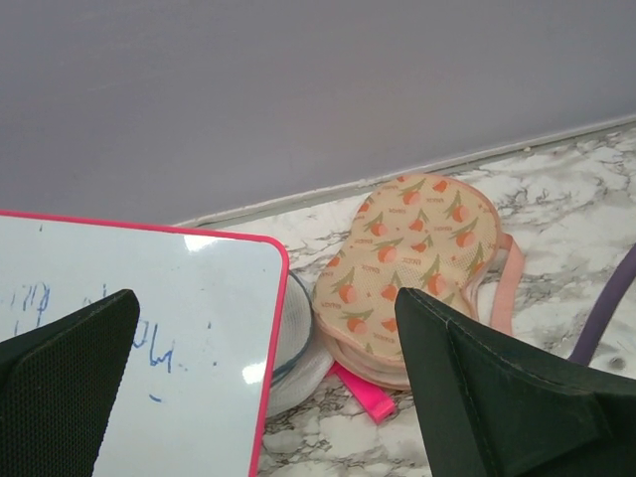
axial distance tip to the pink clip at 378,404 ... 6.8 cm
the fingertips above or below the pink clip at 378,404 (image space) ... Above
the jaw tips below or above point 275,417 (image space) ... Above
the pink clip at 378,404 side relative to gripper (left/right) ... Right
